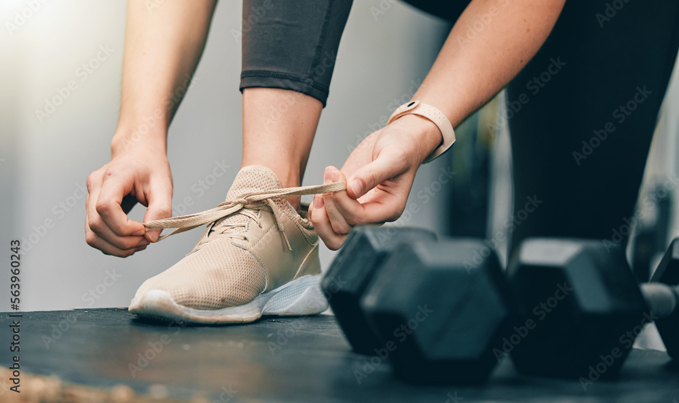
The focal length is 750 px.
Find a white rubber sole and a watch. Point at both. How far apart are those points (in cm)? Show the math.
White rubber sole: at (244, 313), depth: about 85.4 cm
Watch: at (433, 118), depth: about 88.2 cm
Offset in the image plane: about 31.5 cm
Depth offset = 88.2 - 85.4 = 2.8 cm
Straight-line distance = sqrt(offset in the image plane^2 + depth offset^2) = sqrt(31.5^2 + 2.8^2) = 31.6 cm
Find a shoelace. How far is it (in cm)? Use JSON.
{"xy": [242, 205], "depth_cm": 92.8}
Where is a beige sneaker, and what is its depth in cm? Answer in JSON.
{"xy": [242, 260], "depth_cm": 86.8}
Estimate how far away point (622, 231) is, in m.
1.079
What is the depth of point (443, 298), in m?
0.537
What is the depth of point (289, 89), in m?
0.930
